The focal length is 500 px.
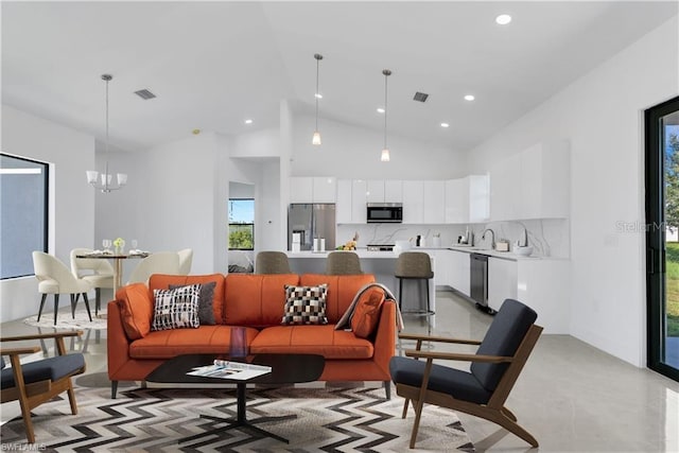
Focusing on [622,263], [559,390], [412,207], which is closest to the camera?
[559,390]

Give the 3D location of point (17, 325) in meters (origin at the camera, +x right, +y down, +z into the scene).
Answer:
(-4.06, 1.24, 6.32)

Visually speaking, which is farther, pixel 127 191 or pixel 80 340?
pixel 127 191

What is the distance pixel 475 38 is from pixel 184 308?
375 cm

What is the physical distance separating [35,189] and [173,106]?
2.40 meters

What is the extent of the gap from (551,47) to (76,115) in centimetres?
638

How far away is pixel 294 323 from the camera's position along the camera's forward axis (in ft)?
13.5

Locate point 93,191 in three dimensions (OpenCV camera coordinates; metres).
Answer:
(-4.15, -0.59, 8.47)

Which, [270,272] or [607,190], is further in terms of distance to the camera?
[270,272]

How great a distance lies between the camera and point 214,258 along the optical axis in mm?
9789

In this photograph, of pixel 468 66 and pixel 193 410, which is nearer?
pixel 193 410

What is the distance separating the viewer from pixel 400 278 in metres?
6.39

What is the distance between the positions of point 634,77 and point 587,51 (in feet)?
1.80

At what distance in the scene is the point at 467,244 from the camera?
967cm

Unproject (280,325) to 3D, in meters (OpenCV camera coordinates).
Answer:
(-0.49, 0.83, 4.20)

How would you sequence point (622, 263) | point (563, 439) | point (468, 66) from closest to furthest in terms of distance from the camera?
point (563, 439) < point (622, 263) < point (468, 66)

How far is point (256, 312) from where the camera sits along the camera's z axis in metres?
4.24

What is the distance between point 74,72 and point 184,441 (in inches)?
195

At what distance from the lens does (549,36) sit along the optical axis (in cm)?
461

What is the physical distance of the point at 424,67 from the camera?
6.14 meters

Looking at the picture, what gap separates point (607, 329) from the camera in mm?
4957

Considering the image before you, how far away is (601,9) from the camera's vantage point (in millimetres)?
3998

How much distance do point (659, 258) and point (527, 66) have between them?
239cm
